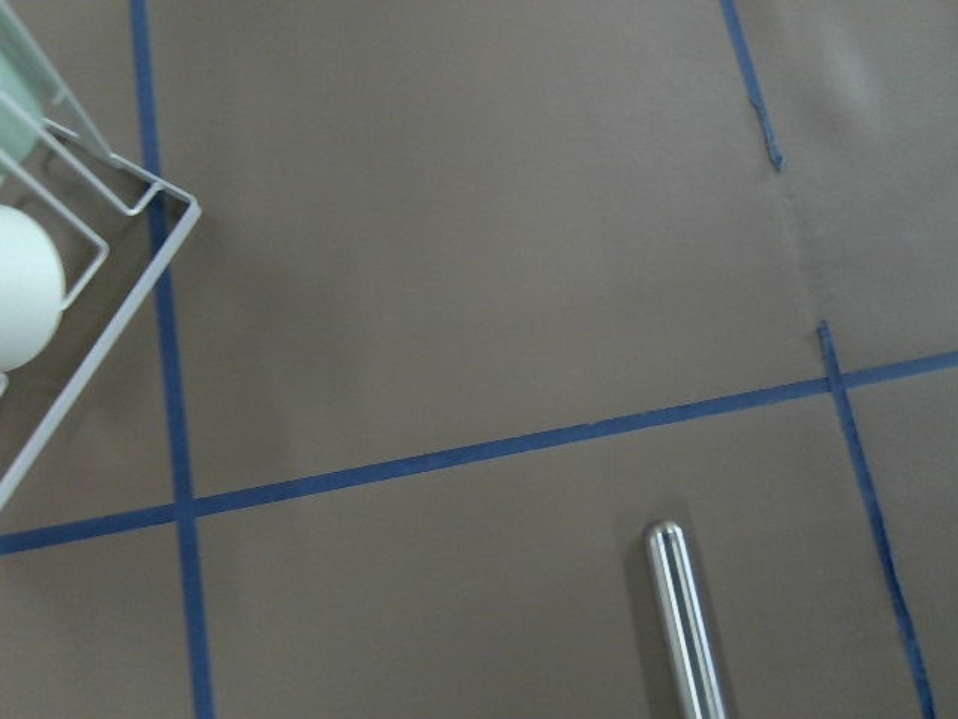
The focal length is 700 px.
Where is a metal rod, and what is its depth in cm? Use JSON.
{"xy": [693, 667], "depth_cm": 39.4}
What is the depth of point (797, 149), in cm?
48.3
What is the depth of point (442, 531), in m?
0.396
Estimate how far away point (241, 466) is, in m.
0.389
